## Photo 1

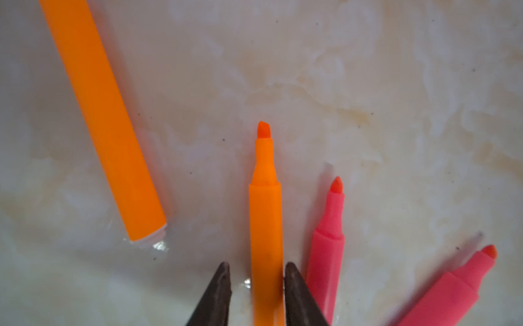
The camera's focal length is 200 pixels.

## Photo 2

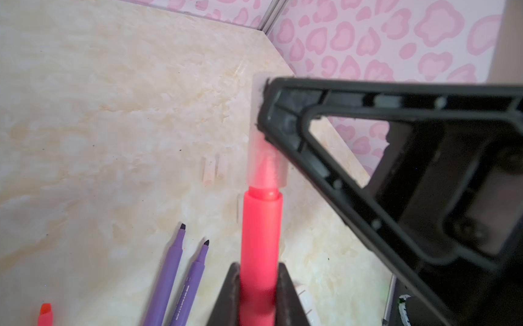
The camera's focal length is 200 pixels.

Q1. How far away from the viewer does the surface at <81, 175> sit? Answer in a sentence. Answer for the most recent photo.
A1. Along the camera's viewing axis, the surface at <81, 175> is 0.209 meters out.

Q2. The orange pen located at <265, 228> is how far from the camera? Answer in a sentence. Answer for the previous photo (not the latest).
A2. The depth of the orange pen located at <265, 228> is 0.087 meters.

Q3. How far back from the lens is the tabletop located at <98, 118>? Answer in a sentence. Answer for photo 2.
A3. The tabletop located at <98, 118> lies at roughly 0.246 meters from the camera.

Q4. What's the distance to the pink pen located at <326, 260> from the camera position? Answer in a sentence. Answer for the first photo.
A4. Judging by eye, the pink pen located at <326, 260> is 0.098 meters from the camera.

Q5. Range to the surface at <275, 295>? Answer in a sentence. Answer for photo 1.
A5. The camera sees the surface at <275, 295> at a depth of 0.091 meters.

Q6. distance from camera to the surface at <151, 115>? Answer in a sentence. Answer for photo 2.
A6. The camera's distance to the surface at <151, 115> comes out to 0.289 meters.

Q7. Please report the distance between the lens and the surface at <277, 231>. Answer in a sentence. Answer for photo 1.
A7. The camera's distance to the surface at <277, 231> comes out to 0.089 meters.

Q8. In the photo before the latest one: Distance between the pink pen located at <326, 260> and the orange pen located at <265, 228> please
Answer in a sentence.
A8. The pink pen located at <326, 260> and the orange pen located at <265, 228> are 0.036 meters apart.

